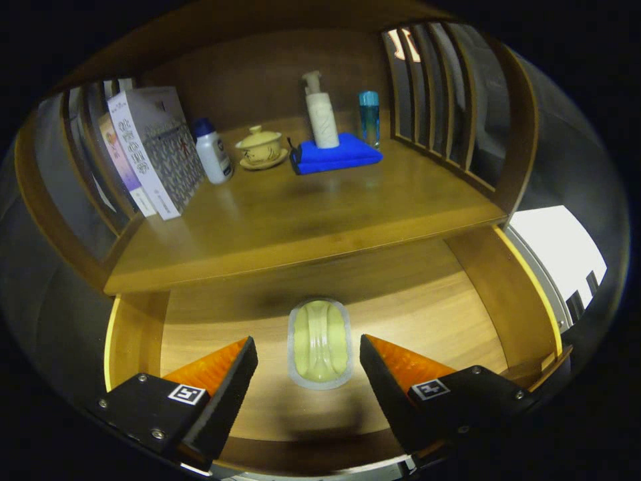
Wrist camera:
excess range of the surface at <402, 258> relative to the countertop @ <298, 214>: 67 millimeters
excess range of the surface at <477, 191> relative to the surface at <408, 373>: 166 millimeters
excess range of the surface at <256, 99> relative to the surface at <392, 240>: 134 millimeters
